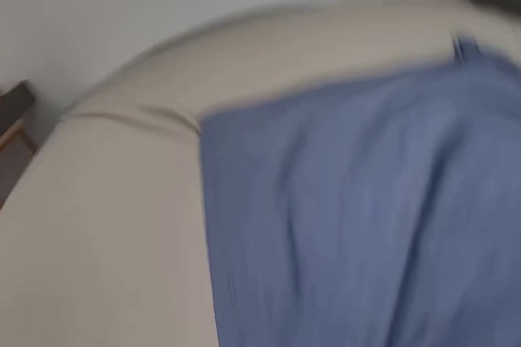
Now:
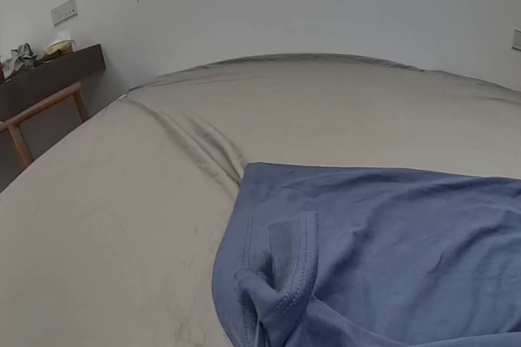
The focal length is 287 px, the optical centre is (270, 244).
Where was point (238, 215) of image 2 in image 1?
[207, 148]
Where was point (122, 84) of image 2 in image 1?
[57, 108]
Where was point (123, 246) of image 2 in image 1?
[122, 204]
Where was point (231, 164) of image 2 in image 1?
[186, 122]
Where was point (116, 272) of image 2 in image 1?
[124, 222]
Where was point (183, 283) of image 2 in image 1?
[182, 203]
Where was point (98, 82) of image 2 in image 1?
[34, 115]
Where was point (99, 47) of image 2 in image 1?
[24, 83]
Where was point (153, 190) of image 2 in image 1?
[129, 162]
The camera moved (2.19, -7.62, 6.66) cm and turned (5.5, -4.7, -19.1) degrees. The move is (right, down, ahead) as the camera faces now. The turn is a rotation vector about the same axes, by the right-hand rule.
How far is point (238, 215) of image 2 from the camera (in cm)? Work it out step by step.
Match in image 1: (207, 148)
Lens distortion: too large to triangulate
Estimated depth ≈ 30.9 cm
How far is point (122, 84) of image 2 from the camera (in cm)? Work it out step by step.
Match in image 1: (57, 108)
Lens distortion: too large to triangulate
Estimated depth ≈ 116.9 cm
